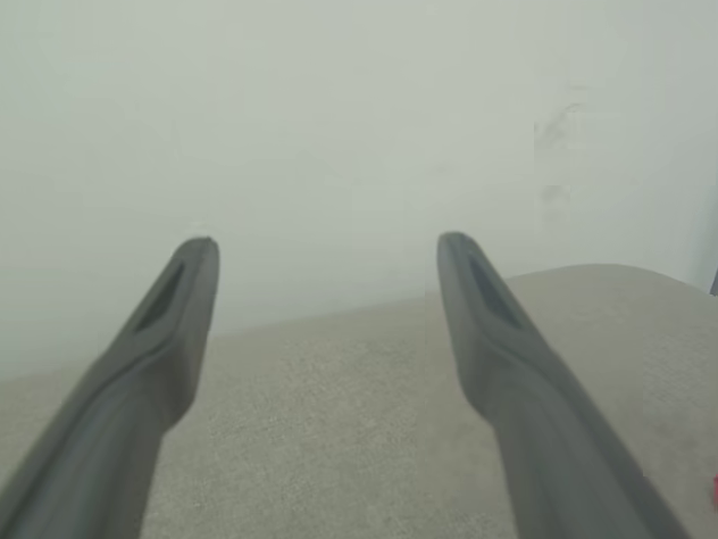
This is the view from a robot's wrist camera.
The spot at x=542, y=172 appears at a camera distance of 76.7 cm.
The extra depth of the spot at x=598, y=92 over the spot at x=662, y=316 is 25.6 cm.
Measured point to point, the spot at x=317, y=188 and the spot at x=635, y=133 are 52.7 cm apart.
The depth of the spot at x=191, y=201 is 55.1 cm.
